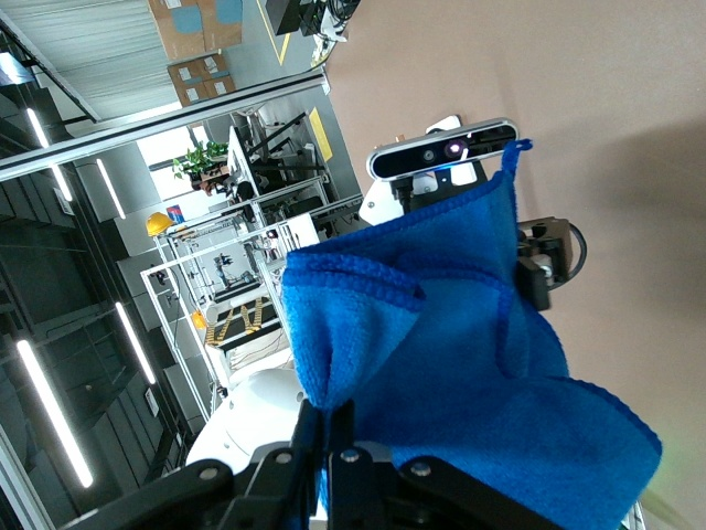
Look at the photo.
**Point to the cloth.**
(x=442, y=330)

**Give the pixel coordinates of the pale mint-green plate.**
I don't see a pale mint-green plate.

